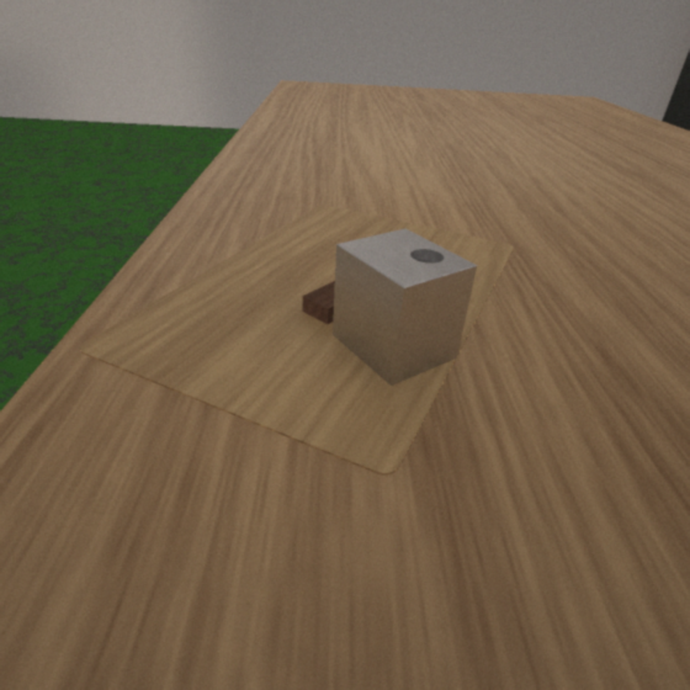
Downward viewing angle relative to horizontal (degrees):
35 deg
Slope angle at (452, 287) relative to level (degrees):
90 deg
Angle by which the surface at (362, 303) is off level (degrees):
90 deg
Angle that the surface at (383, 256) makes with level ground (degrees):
0 deg
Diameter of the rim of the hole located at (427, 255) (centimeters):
2 centimetres
